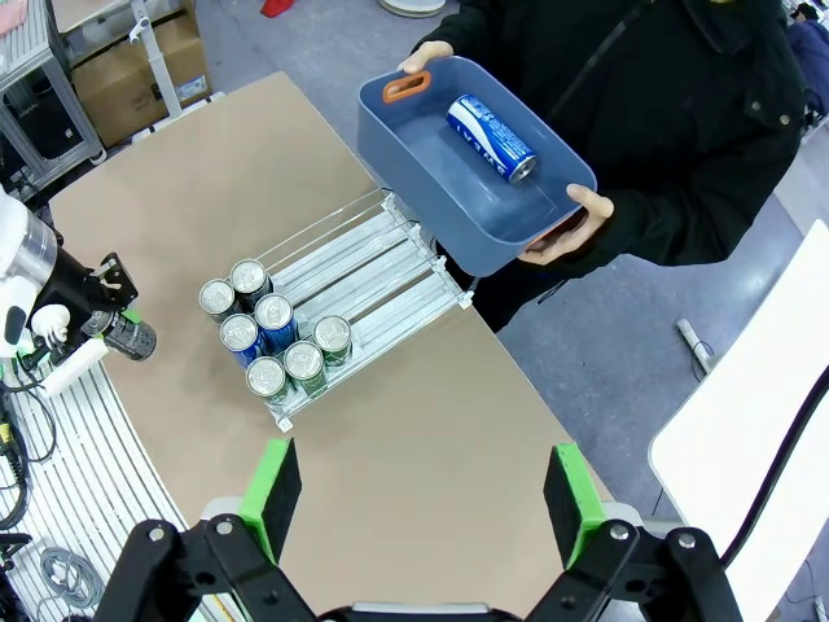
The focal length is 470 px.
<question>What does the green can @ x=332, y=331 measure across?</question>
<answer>roughly 0.046 m</answer>
